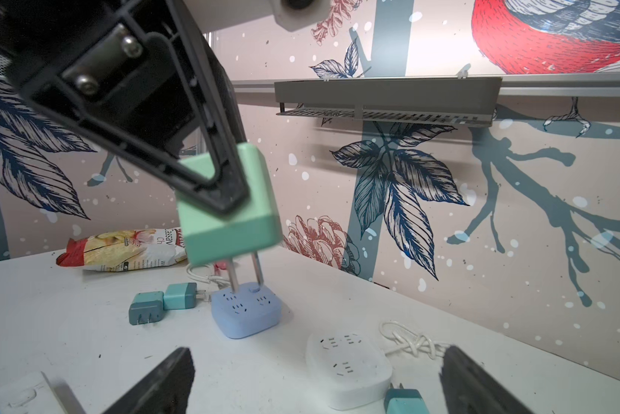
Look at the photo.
What's the actual width across the white socket block @ (349, 367)? Answer: 104 mm.
So which is further, the white socket block @ (349, 367) or the teal-green cube plug @ (180, 295)? Answer: The teal-green cube plug.
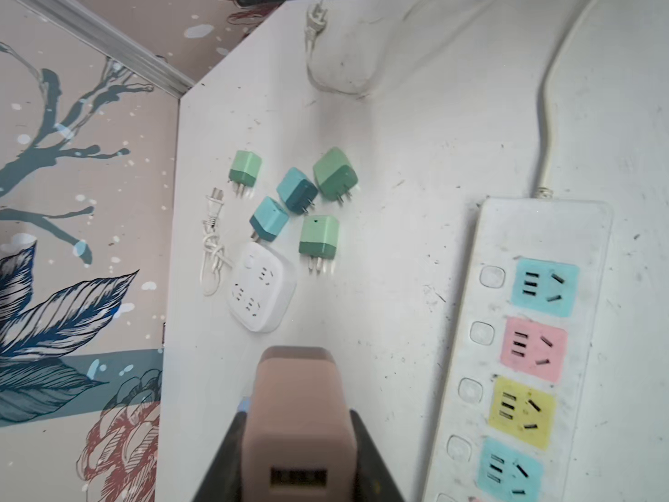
What's the actual width across the plug @ (295, 189)? Answer: 52 mm.
So which is further, the plug @ (295, 189) or the power strip @ (533, 282)? Answer: The plug.
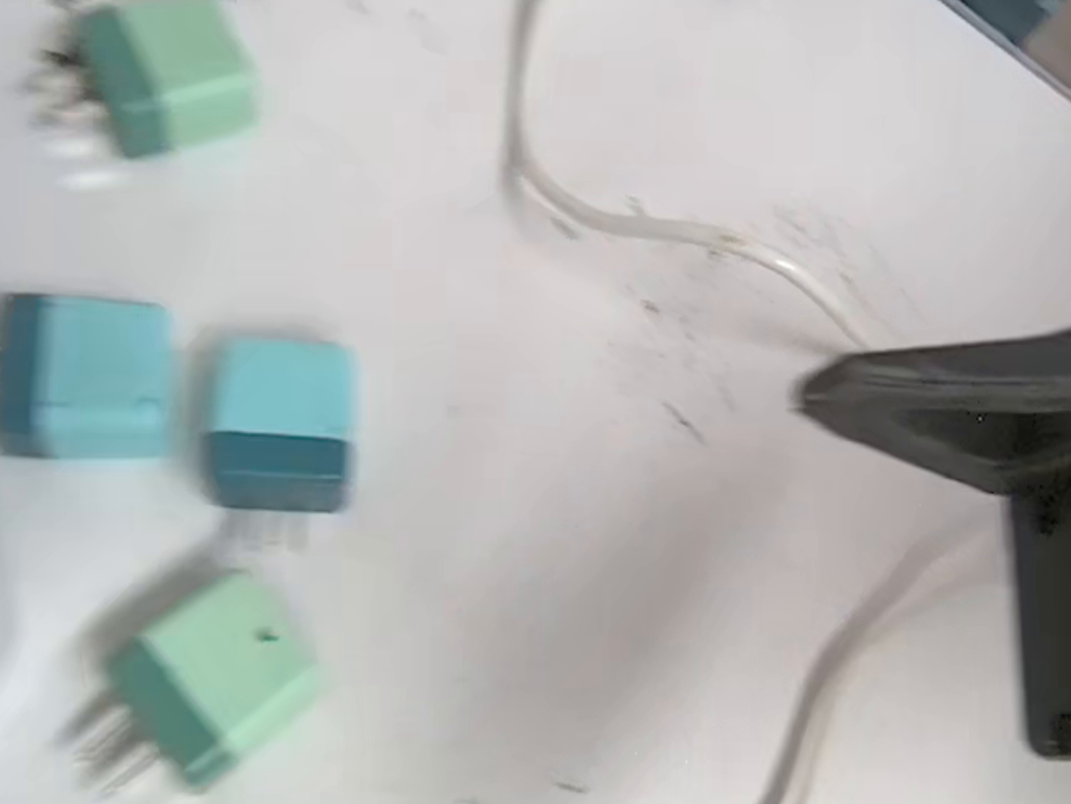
What's the actual width across the blue square socket block @ (279, 384)? Answer: 41 mm.
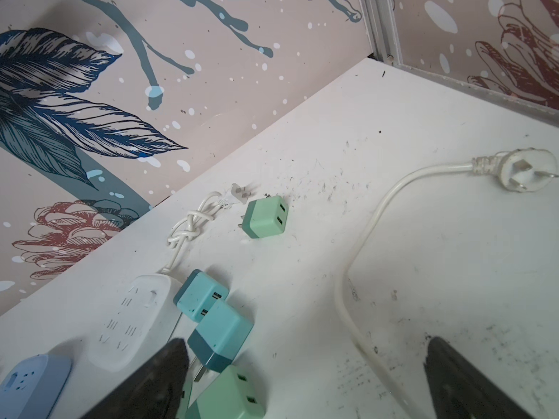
What's the actual width across the green plug @ (268, 211)? Answer: 53 mm.
